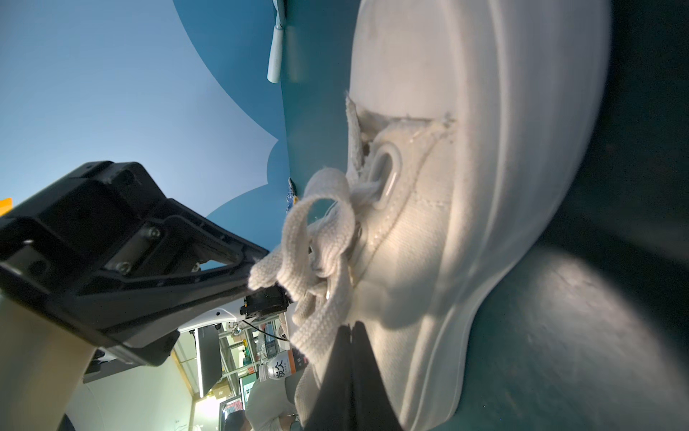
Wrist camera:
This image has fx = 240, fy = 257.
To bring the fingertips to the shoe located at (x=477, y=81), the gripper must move 30 mm right, 85 mm up and 2 mm back.
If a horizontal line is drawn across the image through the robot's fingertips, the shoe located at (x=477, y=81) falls above it.
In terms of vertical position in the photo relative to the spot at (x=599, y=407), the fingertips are further up.
